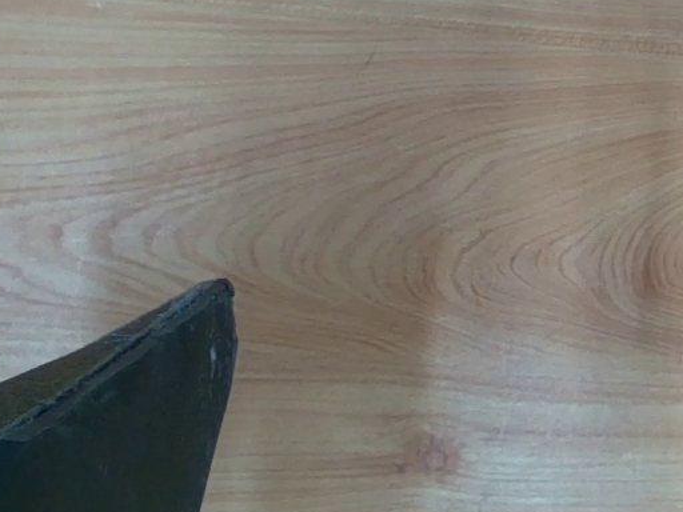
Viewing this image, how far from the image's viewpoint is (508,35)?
23.3 cm

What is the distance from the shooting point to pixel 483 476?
231 mm

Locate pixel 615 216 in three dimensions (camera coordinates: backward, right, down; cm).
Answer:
(-23.6, 7.7, -1.1)

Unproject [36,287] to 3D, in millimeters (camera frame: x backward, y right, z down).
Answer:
(-219, -71, 7)

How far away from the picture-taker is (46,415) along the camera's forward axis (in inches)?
3.73

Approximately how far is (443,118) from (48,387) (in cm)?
15.0

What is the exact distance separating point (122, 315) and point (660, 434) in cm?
14.7

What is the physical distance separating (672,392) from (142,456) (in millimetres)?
171

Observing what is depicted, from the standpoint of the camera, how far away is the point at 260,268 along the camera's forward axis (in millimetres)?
225

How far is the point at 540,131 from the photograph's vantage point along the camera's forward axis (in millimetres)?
234

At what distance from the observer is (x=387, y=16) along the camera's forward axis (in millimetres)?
229

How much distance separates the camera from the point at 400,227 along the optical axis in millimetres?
229

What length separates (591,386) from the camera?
0.235 metres

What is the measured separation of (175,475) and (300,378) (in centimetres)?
10.0

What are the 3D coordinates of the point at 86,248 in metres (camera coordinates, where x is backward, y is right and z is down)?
(-0.220, -0.060, -0.002)

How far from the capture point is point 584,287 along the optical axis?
9.24 inches

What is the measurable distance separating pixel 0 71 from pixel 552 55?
0.461 feet

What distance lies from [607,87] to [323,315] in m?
0.102
